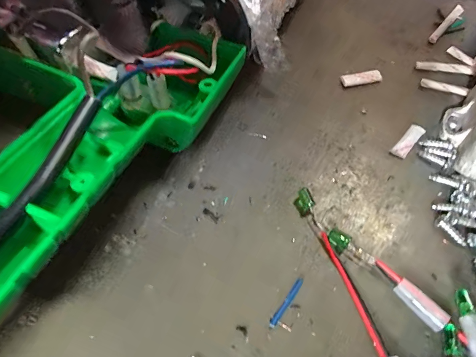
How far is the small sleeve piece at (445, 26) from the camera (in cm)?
20.0
